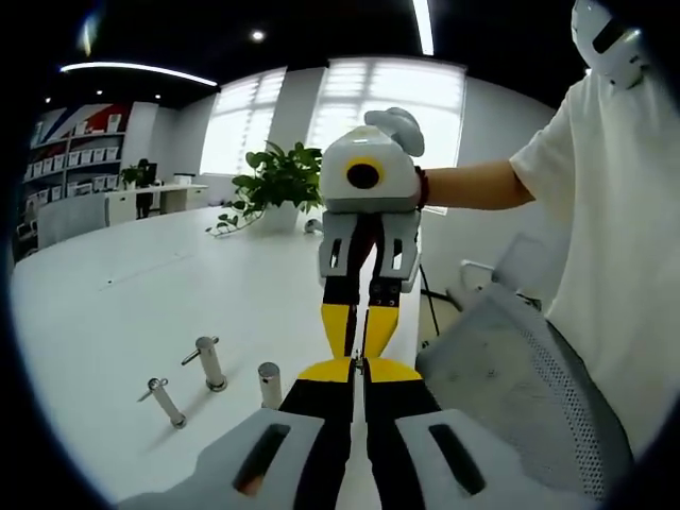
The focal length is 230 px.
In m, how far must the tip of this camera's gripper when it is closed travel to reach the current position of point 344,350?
0.026

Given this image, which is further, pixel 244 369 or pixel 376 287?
pixel 244 369

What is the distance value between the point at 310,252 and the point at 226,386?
52.7 cm

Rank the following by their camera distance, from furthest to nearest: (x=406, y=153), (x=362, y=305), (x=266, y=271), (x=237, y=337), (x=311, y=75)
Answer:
1. (x=311, y=75)
2. (x=266, y=271)
3. (x=362, y=305)
4. (x=237, y=337)
5. (x=406, y=153)

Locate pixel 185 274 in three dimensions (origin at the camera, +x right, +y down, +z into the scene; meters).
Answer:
(-0.368, 0.033, 0.386)

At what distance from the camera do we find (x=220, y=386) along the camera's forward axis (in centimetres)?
18.5

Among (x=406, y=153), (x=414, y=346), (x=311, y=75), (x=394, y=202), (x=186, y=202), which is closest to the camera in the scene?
(x=406, y=153)

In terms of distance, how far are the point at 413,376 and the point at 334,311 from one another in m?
0.079

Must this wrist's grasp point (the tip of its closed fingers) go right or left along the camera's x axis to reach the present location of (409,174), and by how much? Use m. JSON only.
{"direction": "right", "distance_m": 0.035}

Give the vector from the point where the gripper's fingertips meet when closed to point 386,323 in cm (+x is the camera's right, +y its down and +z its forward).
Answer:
(1.7, -1.7, 2.6)

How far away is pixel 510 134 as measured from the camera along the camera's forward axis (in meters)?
1.728

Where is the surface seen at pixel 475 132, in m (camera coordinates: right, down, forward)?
(1.289, -1.359, 1.874)

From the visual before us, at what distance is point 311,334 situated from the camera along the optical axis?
1.066 ft

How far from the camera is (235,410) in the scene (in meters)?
0.168

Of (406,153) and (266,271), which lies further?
(266,271)

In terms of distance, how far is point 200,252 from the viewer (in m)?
0.509

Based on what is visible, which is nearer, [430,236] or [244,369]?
[244,369]

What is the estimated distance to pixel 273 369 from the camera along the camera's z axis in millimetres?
169

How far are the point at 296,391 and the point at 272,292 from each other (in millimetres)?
371

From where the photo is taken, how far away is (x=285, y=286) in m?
0.450

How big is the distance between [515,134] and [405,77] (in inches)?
56.19

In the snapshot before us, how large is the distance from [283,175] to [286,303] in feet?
1.711

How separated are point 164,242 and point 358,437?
2.355ft

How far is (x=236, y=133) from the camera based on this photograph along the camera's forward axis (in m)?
2.851

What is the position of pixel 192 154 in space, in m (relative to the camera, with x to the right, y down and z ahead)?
(-3.179, -2.055, 3.204)

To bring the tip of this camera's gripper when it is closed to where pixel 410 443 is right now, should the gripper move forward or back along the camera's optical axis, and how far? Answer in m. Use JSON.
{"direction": "back", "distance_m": 0.072}

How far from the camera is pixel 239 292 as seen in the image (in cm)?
38.6
